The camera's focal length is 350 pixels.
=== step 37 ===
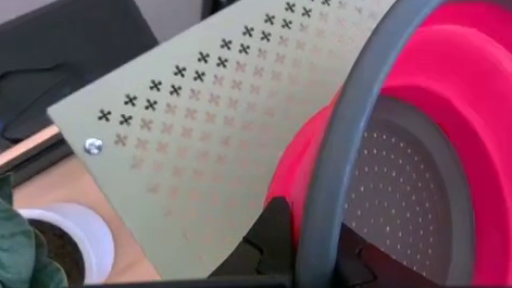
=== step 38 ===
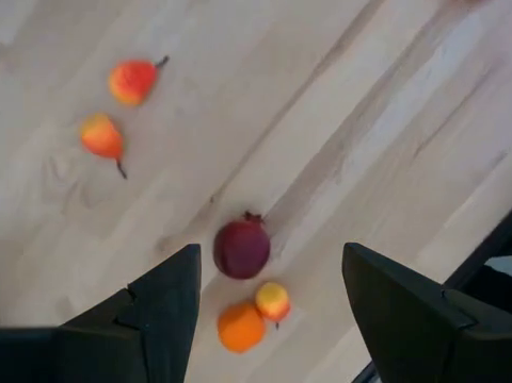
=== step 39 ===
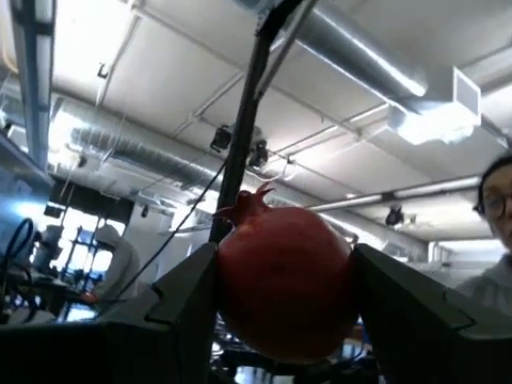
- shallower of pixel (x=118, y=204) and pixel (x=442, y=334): pixel (x=442, y=334)
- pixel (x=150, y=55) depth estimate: 267 centimetres
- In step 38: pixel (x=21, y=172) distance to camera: 27 centimetres
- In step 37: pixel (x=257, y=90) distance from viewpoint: 21 centimetres
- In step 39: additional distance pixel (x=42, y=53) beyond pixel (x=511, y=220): 134 centimetres
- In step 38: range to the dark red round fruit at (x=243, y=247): 28 centimetres
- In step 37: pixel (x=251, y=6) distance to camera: 21 centimetres
